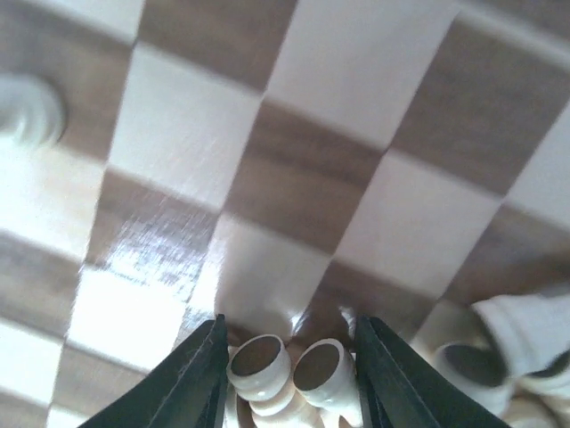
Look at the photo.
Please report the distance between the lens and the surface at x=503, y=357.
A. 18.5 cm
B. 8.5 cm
B.
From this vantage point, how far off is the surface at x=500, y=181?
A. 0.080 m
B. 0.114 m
A.
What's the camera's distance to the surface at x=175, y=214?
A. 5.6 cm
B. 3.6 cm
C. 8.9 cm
C.
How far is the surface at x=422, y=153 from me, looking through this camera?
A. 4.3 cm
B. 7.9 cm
B.
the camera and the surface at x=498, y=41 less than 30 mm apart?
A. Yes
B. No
B.
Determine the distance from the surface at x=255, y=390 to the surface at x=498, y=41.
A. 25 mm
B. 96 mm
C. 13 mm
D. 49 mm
B.
